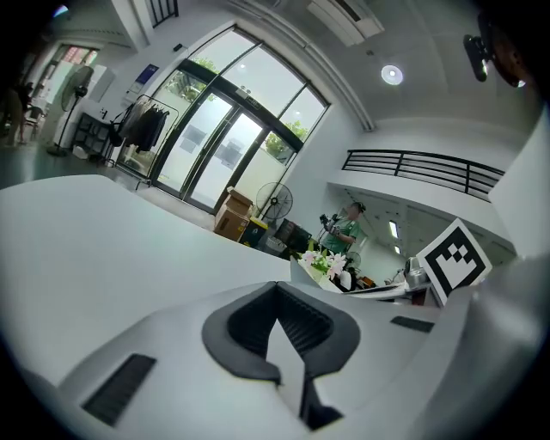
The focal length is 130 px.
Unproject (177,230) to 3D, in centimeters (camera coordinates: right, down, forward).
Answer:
(-28.3, 3.1, 32.3)

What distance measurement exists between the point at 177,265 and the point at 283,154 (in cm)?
327.7

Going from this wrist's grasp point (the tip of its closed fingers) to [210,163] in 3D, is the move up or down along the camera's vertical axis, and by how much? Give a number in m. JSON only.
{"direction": "up", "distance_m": 1.228}

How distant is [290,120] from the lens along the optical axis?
2.732m

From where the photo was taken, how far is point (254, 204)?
3125 millimetres

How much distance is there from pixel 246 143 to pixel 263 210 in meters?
1.621

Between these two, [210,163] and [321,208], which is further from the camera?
[321,208]

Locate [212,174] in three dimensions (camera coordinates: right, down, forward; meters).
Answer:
(-1.325, -0.958, 2.515)

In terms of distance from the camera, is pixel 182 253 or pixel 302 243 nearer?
pixel 182 253

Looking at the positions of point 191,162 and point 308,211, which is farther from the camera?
point 308,211

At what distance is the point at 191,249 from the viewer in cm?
29.7

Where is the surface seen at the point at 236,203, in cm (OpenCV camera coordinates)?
(-74.8, -32.7, 244.8)

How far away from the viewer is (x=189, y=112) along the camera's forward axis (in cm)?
183.7

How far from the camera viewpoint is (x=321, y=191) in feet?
11.271

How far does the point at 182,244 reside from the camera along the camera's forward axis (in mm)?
292

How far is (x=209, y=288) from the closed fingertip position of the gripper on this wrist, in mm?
202

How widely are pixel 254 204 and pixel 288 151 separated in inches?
61.55

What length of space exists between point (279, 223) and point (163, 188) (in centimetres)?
268.3

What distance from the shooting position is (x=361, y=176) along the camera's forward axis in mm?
2693

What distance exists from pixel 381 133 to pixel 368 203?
7.029ft

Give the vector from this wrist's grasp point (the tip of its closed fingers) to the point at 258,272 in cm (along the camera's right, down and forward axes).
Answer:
(-6.2, 11.3, 27.9)

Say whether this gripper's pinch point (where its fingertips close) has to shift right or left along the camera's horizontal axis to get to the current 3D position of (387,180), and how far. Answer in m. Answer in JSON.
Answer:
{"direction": "right", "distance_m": 2.343}

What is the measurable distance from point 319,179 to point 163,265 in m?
3.569

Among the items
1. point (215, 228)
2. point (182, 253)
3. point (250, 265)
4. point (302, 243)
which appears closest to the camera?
point (182, 253)

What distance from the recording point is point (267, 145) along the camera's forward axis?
9.091ft

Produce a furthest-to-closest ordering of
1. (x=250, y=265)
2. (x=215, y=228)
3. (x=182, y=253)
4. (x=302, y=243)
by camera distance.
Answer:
(x=302, y=243), (x=215, y=228), (x=250, y=265), (x=182, y=253)

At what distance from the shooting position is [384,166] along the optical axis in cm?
243.0
